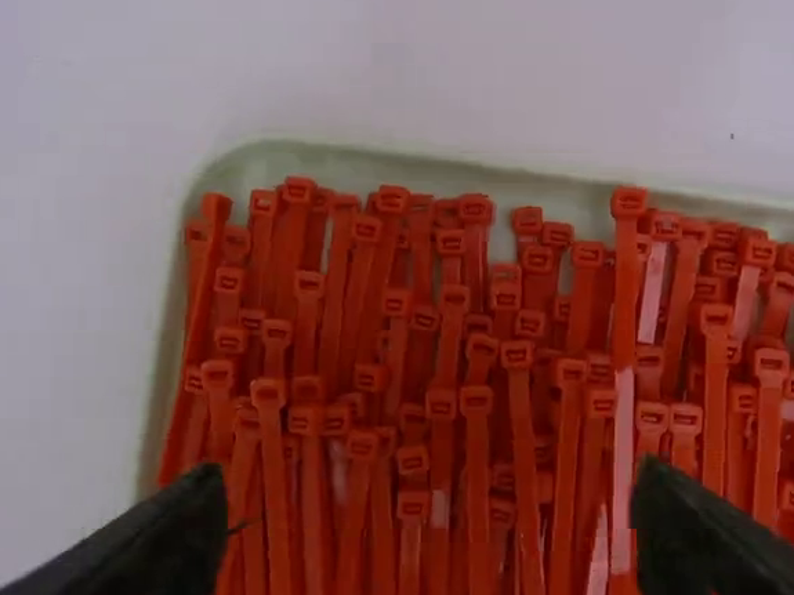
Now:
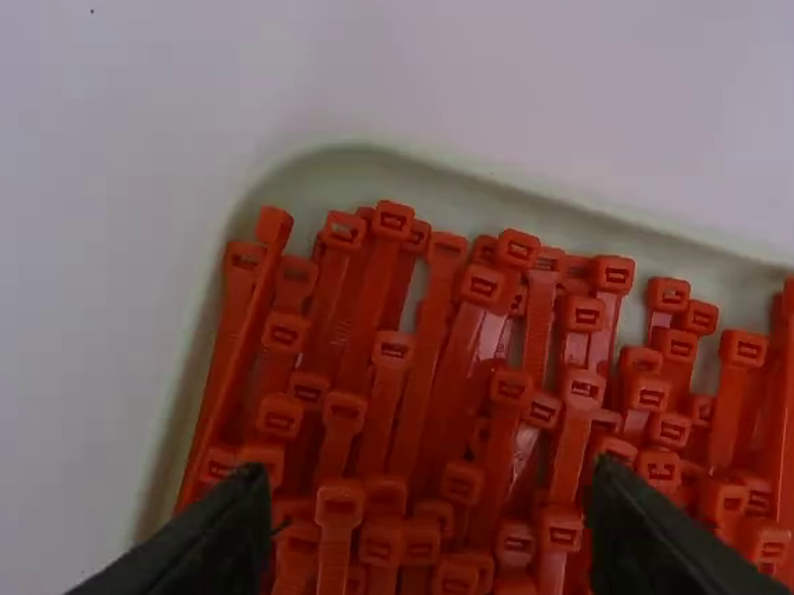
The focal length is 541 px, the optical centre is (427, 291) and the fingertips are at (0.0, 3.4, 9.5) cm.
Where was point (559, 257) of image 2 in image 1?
[430, 201]
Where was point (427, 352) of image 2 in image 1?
[336, 283]
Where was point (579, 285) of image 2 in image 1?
[450, 220]
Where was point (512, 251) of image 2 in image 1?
[386, 202]
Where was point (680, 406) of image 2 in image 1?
[544, 306]
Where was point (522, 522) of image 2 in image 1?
[417, 401]
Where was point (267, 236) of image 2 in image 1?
[210, 215]
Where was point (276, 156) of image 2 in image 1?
[214, 155]
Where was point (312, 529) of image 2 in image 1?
[253, 413]
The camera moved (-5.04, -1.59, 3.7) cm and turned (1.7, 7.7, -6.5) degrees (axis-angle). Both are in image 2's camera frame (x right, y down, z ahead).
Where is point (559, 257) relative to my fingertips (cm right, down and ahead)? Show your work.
In image 1: (430, 201)
Lens distortion: small
Corrected for the turn = (430, 201) rotated by (-1.7, -7.7, 6.5) degrees = (367, 214)
Parallax in x = 367 - 559 = -192 px
Pixels from centre = 367 - 427 = -60 px
Depth = (focal length * move right - pixels from centre * move ahead) / parallax = (541 * (-5.04) - (-60) * 3.7) / (-192) = (-2726.64 - (-222)) / (-192) = -2504.64 / (-192) = 13.0 cm
Right of the camera = (x - centre x) * depth / focal length = (559 - 427) * 13.0 / 541 = 3.2 cm
Down from the camera = (y - centre y) * depth / focal length = (257 - 291) * 13.0 / 541 = -0.8 cm
From the fingertips = (right, down, depth) - fingertips = (3.2, -0.8, 13.0) - (0.0, 3.4, 9.5) = (3.2, -4.2, 3.5) cm
Between the fingers? no
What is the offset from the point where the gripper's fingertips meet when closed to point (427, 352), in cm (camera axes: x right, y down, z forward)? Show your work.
In image 1: (336, 283)
Lens distortion: small
Corrected for the turn = (336, 283) rotated by (-1.7, -7.7, 6.5) degrees = (260, 284)
Parallax in x = 260 - 427 = -167 px
Pixels from centre = 260 - 427 = -167 px
Depth = (focal length * move right - pixels from centre * move ahead) / parallax = (541 * (-5.04) - (-167) * 3.7) / (-167) = (-2726.64 - (-617.9)) / (-167) = -2108.74 / (-167) = 12.6 cm
Right of the camera = (x - centre x) * depth / focal length = (427 - 427) * 12.6 / 541 = 0.0 cm
Down from the camera = (y - centre y) * depth / focal length = (352 - 291) * 12.6 / 541 = 1.4 cm
From the fingertips = (right, down, depth) - fingertips = (0.0, 1.4, 12.6) - (0.0, 3.4, 9.5) = (0.0, -2.0, 3.1) cm
Between the fingers? no
